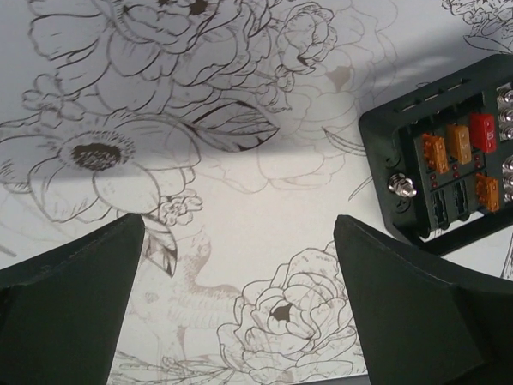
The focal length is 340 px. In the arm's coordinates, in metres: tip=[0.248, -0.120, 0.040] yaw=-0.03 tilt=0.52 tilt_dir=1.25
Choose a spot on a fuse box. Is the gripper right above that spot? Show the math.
Fuse box: at (439, 144)
Spot straight below the gripper: (218, 187)
Offset right in the image ~ 0.102 m
Offset up in the image ~ 0.029 m
Image right, in the arm's axes = (cos(yaw), sin(yaw)) = (cos(-0.03), sin(-0.03)) = (1.000, -0.030)
Image up, in the arm's axes = (-sin(yaw), cos(yaw)) = (0.030, 1.000)
Move = offset right * image right + offset up * image up = 0.102 * (1.000, -0.030) + 0.029 * (0.030, 1.000) = (0.103, 0.026) m
Target = tip + move = (0.248, -0.120) + (0.103, 0.026) = (0.351, -0.094) m
Length of the move = sqrt(0.103**2 + 0.026**2) = 0.106 m
Lined up (within 0.02 m)? 0.106 >= 0.02, so no
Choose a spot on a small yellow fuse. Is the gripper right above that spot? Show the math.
Small yellow fuse: at (458, 144)
Spot straight below the gripper: (218, 187)
Offset right in the image ~ 0.113 m
Offset up in the image ~ 0.028 m
Image right, in the arm's axes = (cos(yaw), sin(yaw)) = (cos(-0.03), sin(-0.03)) = (1.000, -0.030)
Image up, in the arm's axes = (-sin(yaw), cos(yaw)) = (0.030, 1.000)
Move = offset right * image right + offset up * image up = 0.113 * (1.000, -0.030) + 0.028 * (0.030, 1.000) = (0.114, 0.025) m
Target = tip + move = (0.248, -0.120) + (0.114, 0.025) = (0.362, -0.095) m
Length of the move = sqrt(0.114**2 + 0.025**2) = 0.117 m
Lined up (within 0.02 m)? 0.117 >= 0.02, so no
